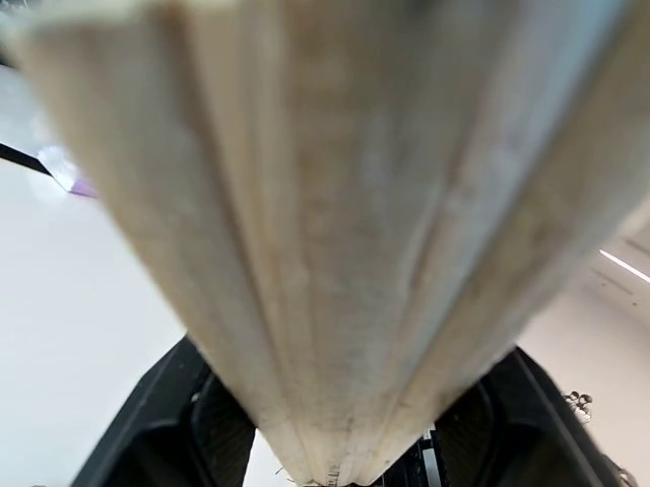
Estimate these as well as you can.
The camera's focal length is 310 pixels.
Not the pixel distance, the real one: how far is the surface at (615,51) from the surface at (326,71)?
approx. 3.3 cm
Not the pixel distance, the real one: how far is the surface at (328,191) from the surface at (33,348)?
approx. 36.7 cm
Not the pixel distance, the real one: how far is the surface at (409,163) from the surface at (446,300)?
approx. 2.2 cm
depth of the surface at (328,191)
approx. 3.9 cm
